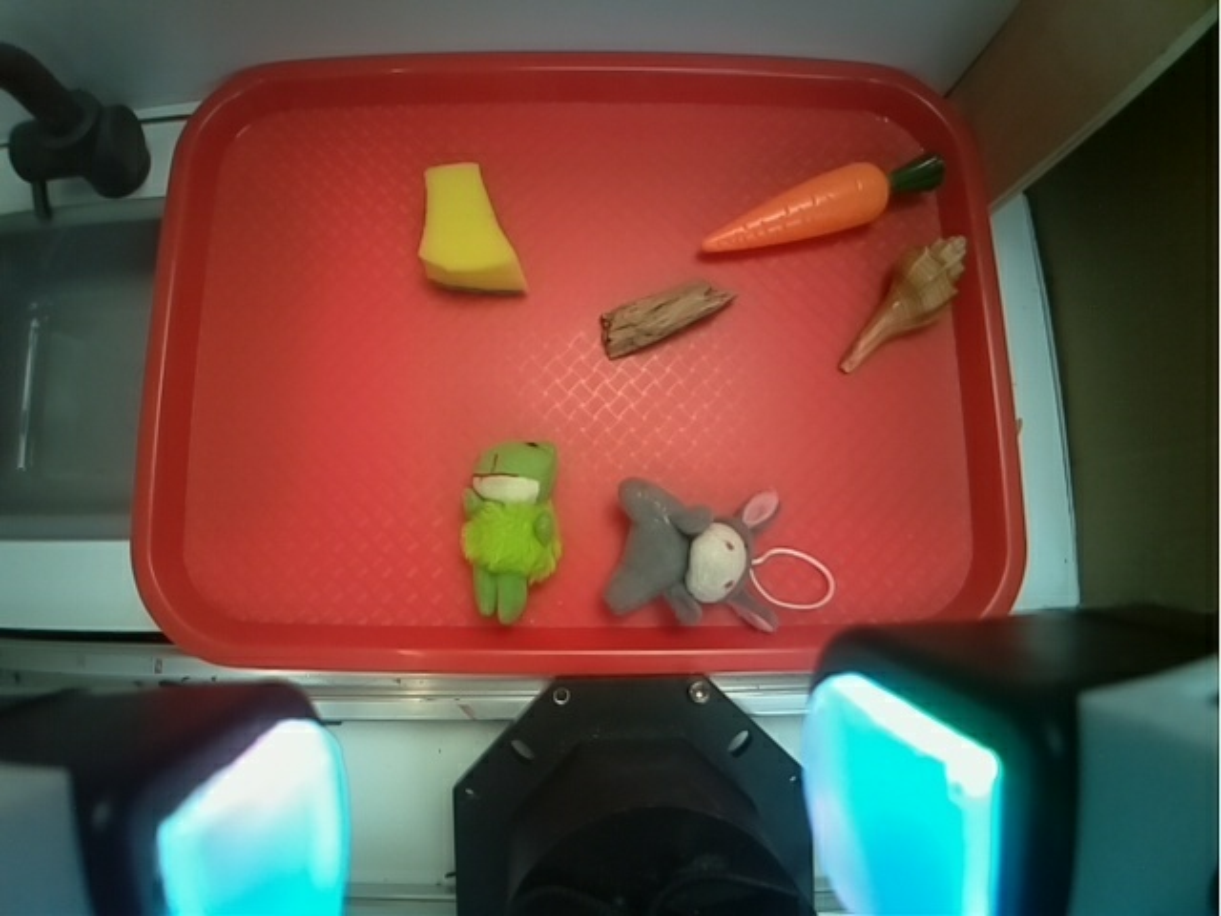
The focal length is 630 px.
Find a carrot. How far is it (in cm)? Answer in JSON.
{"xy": [804, 207], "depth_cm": 29.4}
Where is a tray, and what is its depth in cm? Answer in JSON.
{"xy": [210, 575], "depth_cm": 28.7}
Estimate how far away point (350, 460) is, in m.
0.29
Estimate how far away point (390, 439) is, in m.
0.29
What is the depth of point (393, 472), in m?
0.29
